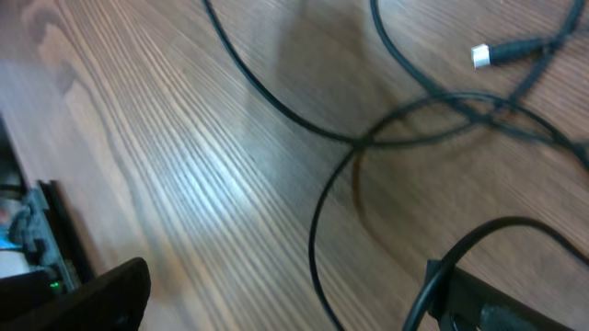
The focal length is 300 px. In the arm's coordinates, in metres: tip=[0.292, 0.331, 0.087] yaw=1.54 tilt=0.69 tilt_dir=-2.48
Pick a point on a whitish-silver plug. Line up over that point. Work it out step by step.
Whitish-silver plug: at (483, 56)
Going straight down, the gripper lands at: (367, 233)
Error right in the picture ~ 0.063 m
Error up in the picture ~ 0.098 m
Picture right, in the arm's axes = (cos(yaw), sin(yaw)) = (cos(1.54), sin(1.54)) = (0.031, 1.000)
Picture up, in the arm's axes = (-sin(yaw), cos(yaw)) = (-1.000, 0.031)
Move = error right * picture right + error up * picture up = 0.063 * (0.031, 1.000) + 0.098 * (-1.000, 0.031) = (-0.096, 0.066) m
Target = tip + move = (0.292, 0.331) + (-0.096, 0.066) = (0.196, 0.397) m
Distance to move = sqrt((-0.096)**2 + 0.066**2) = 0.116 m
Lined up already (within 0.02 m)? 0.116 >= 0.02, so no
